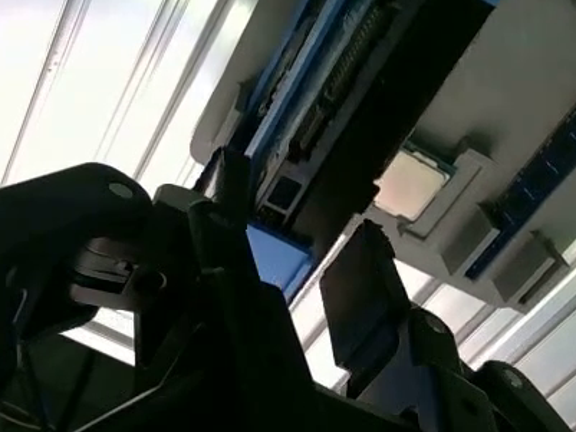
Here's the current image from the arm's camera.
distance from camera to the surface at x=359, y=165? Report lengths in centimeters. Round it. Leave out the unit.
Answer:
14
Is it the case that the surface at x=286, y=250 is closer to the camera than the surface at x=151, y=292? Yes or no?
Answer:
no
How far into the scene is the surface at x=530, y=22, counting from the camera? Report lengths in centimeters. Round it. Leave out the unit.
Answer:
26
